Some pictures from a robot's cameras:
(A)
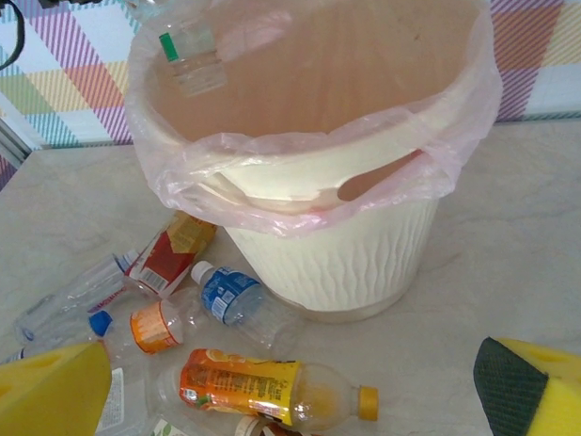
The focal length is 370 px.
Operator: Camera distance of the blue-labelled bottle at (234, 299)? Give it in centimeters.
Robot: 43.1
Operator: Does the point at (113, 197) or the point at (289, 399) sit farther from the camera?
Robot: point at (113, 197)
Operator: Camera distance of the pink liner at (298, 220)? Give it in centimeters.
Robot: 24.2
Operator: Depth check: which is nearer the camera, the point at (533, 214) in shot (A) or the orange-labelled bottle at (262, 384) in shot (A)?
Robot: orange-labelled bottle at (262, 384) in shot (A)
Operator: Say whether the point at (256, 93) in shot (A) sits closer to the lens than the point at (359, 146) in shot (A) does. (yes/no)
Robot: No.
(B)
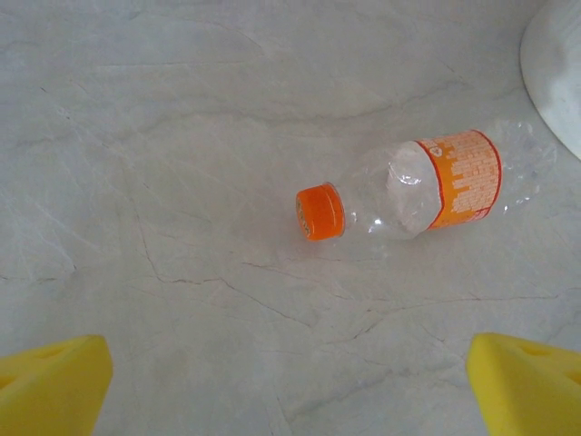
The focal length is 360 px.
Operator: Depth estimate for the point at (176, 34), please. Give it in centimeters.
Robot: 27.0
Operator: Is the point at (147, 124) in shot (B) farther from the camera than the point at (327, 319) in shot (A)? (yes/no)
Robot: No.
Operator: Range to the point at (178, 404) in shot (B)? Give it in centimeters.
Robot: 18.5
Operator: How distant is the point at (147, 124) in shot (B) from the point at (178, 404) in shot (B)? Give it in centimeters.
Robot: 17.4
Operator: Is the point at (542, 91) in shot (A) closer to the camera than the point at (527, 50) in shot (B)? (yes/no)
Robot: No.
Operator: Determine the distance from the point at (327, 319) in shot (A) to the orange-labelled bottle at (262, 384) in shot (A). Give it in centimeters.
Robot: 11.7
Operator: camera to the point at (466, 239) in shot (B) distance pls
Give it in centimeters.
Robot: 24.8
